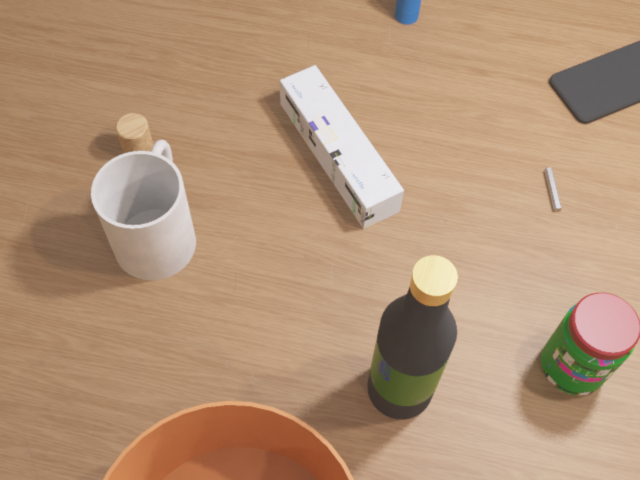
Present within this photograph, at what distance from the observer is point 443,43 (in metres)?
0.966

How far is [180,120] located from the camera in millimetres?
908

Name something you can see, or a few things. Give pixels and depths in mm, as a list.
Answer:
- box (341, 147): 844 mm

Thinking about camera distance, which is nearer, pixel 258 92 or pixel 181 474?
pixel 181 474

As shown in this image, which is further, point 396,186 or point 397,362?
point 396,186

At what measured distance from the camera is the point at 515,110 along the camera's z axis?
36.31 inches

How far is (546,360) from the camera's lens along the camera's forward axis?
76.0 centimetres

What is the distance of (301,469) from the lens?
2.385ft

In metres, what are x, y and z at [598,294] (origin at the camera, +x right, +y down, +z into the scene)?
(0.233, 0.046, 0.704)

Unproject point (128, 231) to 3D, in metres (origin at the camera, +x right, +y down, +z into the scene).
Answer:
(-0.166, -0.007, 0.731)

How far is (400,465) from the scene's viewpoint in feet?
2.409

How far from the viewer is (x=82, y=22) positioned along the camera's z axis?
0.972 metres

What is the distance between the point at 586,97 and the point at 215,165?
0.410 m

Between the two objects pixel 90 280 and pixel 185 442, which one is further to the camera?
pixel 90 280

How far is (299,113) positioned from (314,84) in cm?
3.7

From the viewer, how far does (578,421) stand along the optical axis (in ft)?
2.480

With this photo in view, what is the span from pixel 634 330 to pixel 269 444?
1.041 feet

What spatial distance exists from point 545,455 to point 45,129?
0.600 meters
